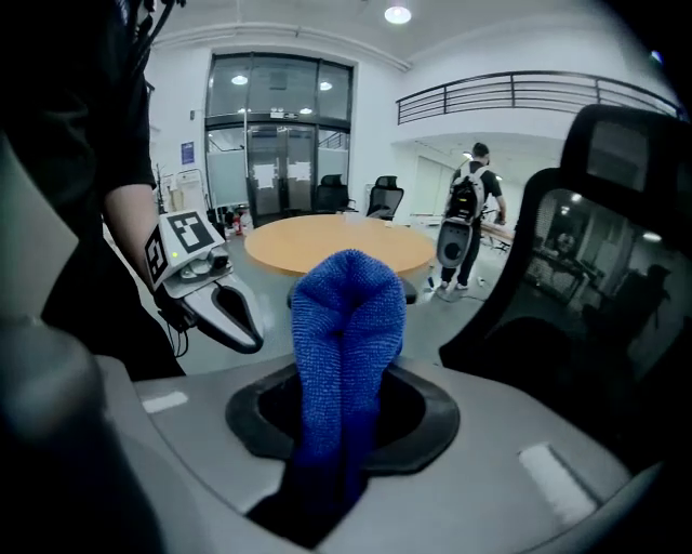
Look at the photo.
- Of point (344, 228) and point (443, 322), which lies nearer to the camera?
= point (344, 228)
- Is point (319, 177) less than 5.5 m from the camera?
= yes
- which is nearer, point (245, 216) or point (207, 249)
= point (207, 249)
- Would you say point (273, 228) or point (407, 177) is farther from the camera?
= point (407, 177)
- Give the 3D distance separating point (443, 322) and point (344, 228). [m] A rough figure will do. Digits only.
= 1.2
